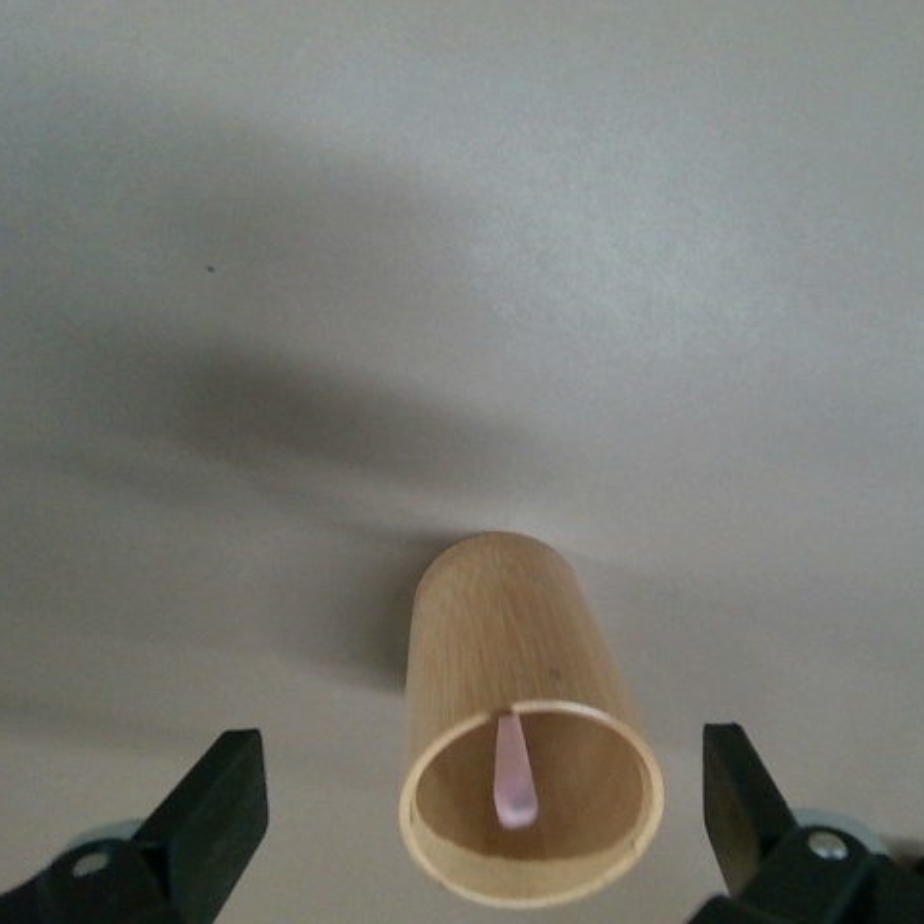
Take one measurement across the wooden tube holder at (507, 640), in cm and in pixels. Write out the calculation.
Actual span ~ 7.4 cm
Opposite edges: (411, 715), (637, 726)
Span in pixels = sqrt((637 - 411)**2 + (726 - 715)**2) = 226 px
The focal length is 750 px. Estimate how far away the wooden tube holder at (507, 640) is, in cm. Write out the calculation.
Depth = focal length * actual span / span in pixels = 750 * 7.4 / 226 = 24.6 cm
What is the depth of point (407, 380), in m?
0.30
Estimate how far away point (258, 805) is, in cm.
14.7
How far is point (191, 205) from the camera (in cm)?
27.0
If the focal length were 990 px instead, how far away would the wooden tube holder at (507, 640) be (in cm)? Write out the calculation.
Depth = focal length * actual span / span in pixels = 990 * 7.4 / 226 = 32.4 cm
